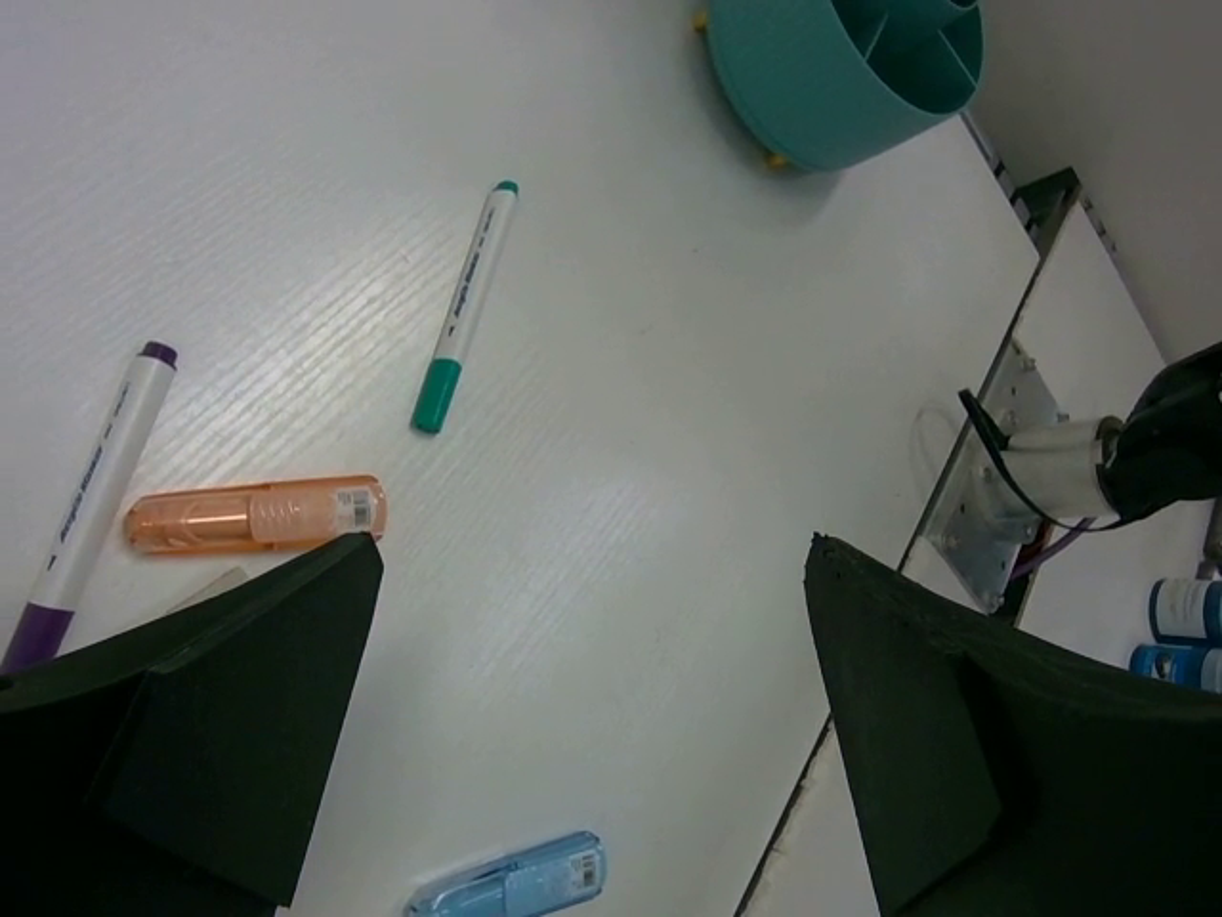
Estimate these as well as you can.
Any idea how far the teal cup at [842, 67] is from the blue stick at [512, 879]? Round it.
My estimate is 40 cm.
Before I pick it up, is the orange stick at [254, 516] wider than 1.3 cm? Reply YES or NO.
YES.
